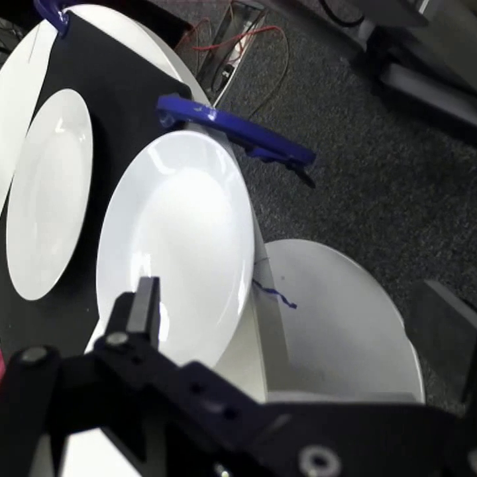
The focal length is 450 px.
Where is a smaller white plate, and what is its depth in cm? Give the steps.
Pixel: (51, 183)
Opposite edges: (25, 299), (72, 90)
Span in the image = √((72 − 25)² + (299 − 90)²) = 214 px
Physical span ≈ 24.0 cm
Distance = focal length × physical span / span in the image = 450 × 24.0 / 214 = 50.5 cm
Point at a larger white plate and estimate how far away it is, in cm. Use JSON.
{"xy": [177, 224], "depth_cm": 35.3}
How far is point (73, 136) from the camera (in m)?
0.502
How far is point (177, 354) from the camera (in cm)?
33.2
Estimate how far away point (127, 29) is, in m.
0.468
